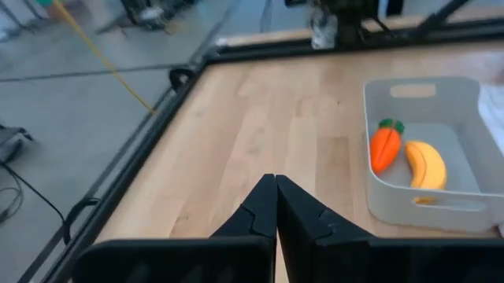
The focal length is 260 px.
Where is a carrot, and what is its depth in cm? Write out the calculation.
Position in the image: (386, 138)
Opposite edges: (370, 144), (399, 149)
Size in the image = √((399 - 370)² + (149 - 144)²) = 29 px
Real size ≈ 3.6 cm
Distance from the camera = focal length × real size / size in the image = 260 × 3.6 / 29 = 32.3 cm
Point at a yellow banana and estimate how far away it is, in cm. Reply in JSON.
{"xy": [424, 158], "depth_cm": 30.6}
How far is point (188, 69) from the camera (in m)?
0.619
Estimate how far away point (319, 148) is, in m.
0.395
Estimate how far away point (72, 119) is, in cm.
225.7
